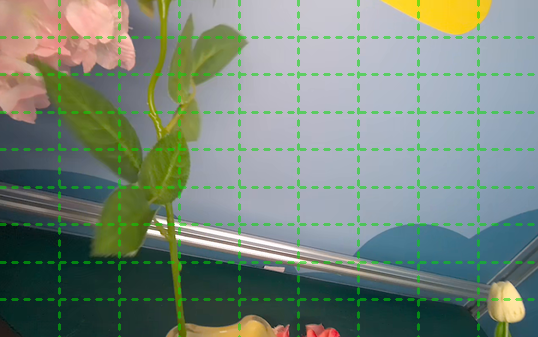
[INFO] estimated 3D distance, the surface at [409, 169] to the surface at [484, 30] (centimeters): 21.8
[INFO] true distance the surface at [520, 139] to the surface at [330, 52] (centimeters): 38.8
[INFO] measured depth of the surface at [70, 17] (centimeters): 15.5
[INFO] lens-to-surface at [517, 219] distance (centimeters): 61.6
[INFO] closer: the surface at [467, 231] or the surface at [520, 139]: surface at [520, 139]
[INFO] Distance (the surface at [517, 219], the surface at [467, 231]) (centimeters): 10.4
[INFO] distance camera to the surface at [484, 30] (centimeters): 41.9
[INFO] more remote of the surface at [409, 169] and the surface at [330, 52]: surface at [409, 169]
